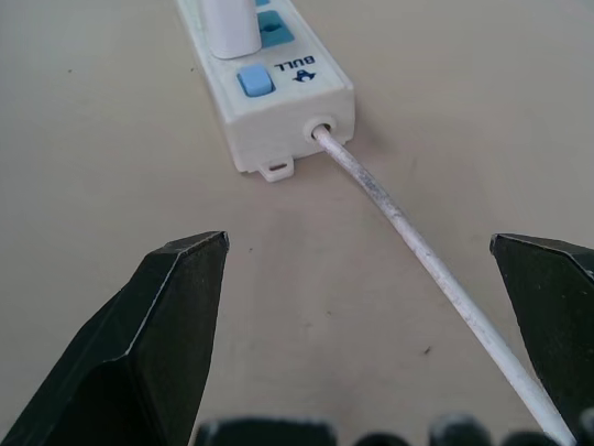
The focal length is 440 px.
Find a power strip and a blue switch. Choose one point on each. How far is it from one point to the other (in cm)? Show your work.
Power strip: at (286, 89), depth: about 18.7 cm
Blue switch: at (255, 78), depth: about 18.7 cm
Gap in the image plane: about 1.4 cm
Depth gap = 18.7 - 18.7 = 0.0 cm
Total distance = sqrt(gap in the image plane^2 + depth gap^2) = sqrt(1.4^2 + 0.0^2) = 1.4 cm
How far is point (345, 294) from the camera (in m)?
0.17
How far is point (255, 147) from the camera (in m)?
0.19
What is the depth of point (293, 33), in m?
0.21
